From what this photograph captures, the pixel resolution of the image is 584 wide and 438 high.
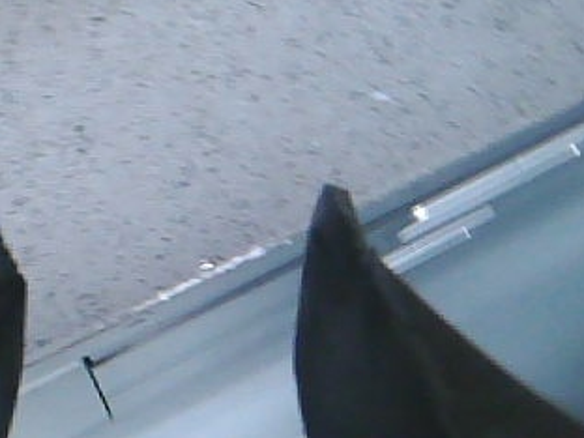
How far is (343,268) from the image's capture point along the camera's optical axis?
0.379ft

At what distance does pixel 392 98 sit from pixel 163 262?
0.098m

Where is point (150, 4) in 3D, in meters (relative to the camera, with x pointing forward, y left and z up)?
(0.317, 0.050, 0.076)

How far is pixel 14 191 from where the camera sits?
0.293m

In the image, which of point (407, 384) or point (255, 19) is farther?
point (255, 19)

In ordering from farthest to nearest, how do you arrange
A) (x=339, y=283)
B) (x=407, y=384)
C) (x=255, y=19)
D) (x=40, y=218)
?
(x=255, y=19), (x=40, y=218), (x=339, y=283), (x=407, y=384)

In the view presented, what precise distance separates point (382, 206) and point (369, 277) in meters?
0.212

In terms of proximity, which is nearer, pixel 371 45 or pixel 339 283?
pixel 339 283

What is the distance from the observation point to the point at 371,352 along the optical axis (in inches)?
4.06

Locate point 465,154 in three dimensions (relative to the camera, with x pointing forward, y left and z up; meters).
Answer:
(0.321, -0.058, 0.022)

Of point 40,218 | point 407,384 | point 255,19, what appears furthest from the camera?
point 255,19

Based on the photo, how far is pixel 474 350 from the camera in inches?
3.72

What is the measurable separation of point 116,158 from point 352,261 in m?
0.201

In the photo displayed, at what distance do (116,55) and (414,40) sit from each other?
106 mm

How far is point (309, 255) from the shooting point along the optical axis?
131 mm

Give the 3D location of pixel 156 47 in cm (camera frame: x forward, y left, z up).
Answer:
(31.4, 4.7, 5.9)

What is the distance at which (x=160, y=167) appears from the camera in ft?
0.994

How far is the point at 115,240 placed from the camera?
29.5cm

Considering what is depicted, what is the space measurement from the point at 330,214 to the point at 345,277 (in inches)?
0.50

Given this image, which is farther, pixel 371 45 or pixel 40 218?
pixel 371 45

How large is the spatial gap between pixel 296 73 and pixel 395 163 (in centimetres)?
4.5

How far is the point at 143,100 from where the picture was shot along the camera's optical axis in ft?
1.010

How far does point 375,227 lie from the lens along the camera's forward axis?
32.0 cm
